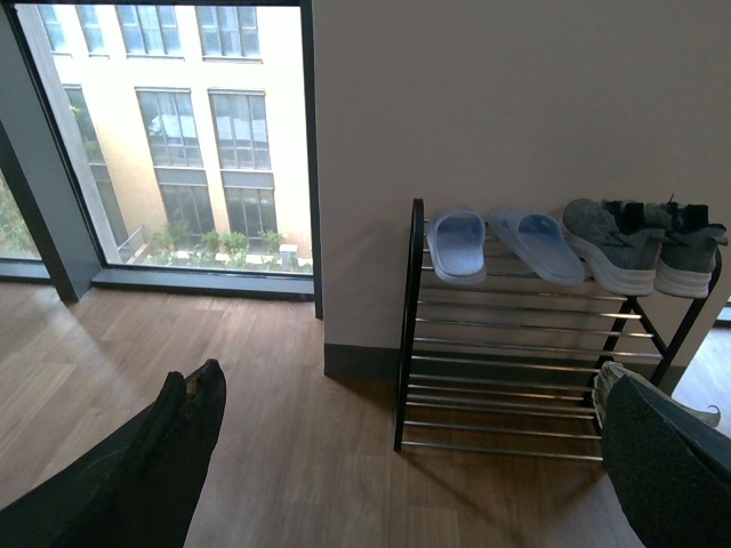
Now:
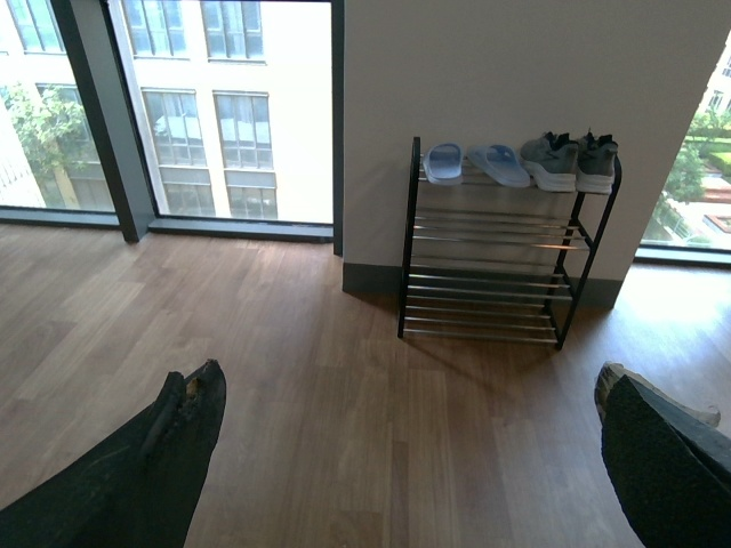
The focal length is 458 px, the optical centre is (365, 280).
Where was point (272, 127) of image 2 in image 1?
[268, 126]
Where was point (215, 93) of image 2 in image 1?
[210, 91]
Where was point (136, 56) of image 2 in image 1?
[129, 55]
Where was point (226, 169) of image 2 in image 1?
[223, 170]
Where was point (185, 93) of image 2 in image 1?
[180, 92]
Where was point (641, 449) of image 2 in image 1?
on the gripper
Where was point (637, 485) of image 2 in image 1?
on the gripper
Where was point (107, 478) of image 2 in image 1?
on the gripper
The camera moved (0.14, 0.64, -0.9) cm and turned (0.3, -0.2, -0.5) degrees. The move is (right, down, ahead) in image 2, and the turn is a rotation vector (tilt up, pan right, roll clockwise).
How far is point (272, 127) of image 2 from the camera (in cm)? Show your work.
Same point in image 1: (268, 126)
Lens distortion: small
With the camera's turn undone = (268, 126) rotated by (-0.3, 0.2, 0.5) degrees = (271, 128)
Parallax in x = 271 − 272 = -1 px, too small to triangulate
Depth by eye ≈ 158.2 cm
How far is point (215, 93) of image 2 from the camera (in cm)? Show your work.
Same point in image 1: (210, 91)
Lens distortion: small
With the camera's turn undone = (210, 91) rotated by (-0.3, 0.2, 0.5) degrees = (214, 93)
Parallax in x = 214 − 215 = -1 px, too small to triangulate
Depth by eye ≈ 154.0 cm
